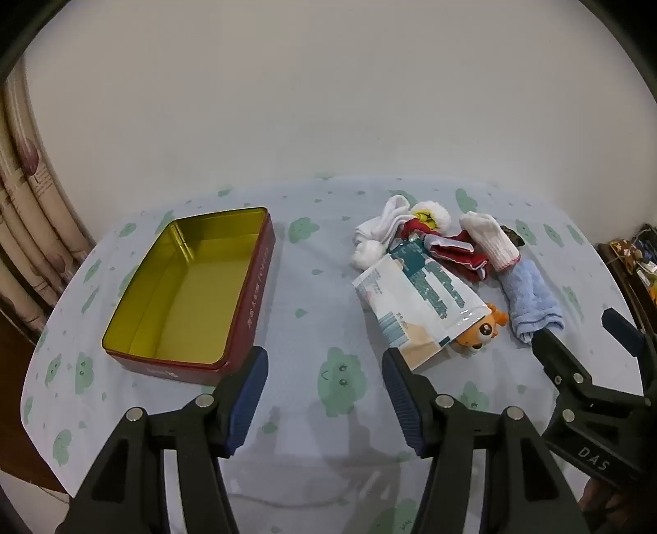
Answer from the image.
(1) Depth of the spot at (292, 130) from the viewer, in metres? Number only.
Solution: 0.390
(2) Using depth, how far is the spot at (207, 244) from the red tin near (251, 279), in metres? Number only.
Solution: 0.167
(3) Tell me the distance between the camera and the red tin near (251, 279). (Unit: metres) Number only.
Solution: 0.250
(4) How much distance lies between the spot at (324, 93) and the spot at (292, 130), point to point, in metres? Number only.
Solution: 0.090
(5) Tell me the distance from the viewpoint to the spot at (310, 235). (Unit: metres) Number only.
Solution: 0.351
(6) Which of these is closer to the viewer: the spot at (207, 244) or the spot at (242, 178)?
Solution: spot at (207, 244)
(7) Which is nearer to us in this shot, the spot at (467, 224) or the spot at (324, 93)?
Solution: spot at (467, 224)
